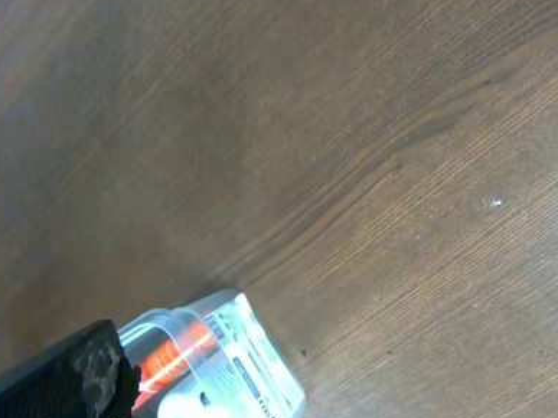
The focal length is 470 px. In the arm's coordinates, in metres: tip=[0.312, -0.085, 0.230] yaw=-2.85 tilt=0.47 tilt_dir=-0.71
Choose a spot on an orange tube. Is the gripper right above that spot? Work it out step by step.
Orange tube: pixel (163, 366)
Going straight down, the gripper lands at: (437, 212)
Gap right in the picture: about -0.154 m
Gap up in the picture: about -0.088 m
Picture right, in the arm's axes = (cos(yaw), sin(yaw)) = (cos(-2.85), sin(-2.85)) = (-0.958, -0.287)
Picture up, in the arm's axes = (-sin(yaw), cos(yaw)) = (0.287, -0.958)
Move = gap right * picture right + gap up * picture up = -0.154 * (-0.958, -0.287) + (-0.088) * (0.287, -0.958) = (0.122, 0.129) m
Target = tip + move = (0.312, -0.085) + (0.122, 0.129) = (0.434, 0.044) m
Distance to move = sqrt(0.122^2 + 0.129^2) = 0.178 m
Lined up (within 0.02 m)? 0.178 >= 0.02, so no
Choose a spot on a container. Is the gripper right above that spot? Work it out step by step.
Container: pixel (221, 388)
Going straight down, the gripper lands at: (437, 212)
Gap right in the picture: about -0.123 m
Gap up in the picture: about -0.105 m
Picture right, in the arm's axes = (cos(yaw), sin(yaw)) = (cos(-2.85), sin(-2.85)) = (-0.958, -0.287)
Picture up, in the arm's axes = (-sin(yaw), cos(yaw)) = (0.287, -0.958)
Move = gap right * picture right + gap up * picture up = -0.123 * (-0.958, -0.287) + (-0.105) * (0.287, -0.958) = (0.088, 0.136) m
Target = tip + move = (0.312, -0.085) + (0.088, 0.136) = (0.400, 0.051) m
Distance to move = sqrt(0.088^2 + 0.136^2) = 0.162 m
Lined up (within 0.02 m)? 0.162 >= 0.02, so no
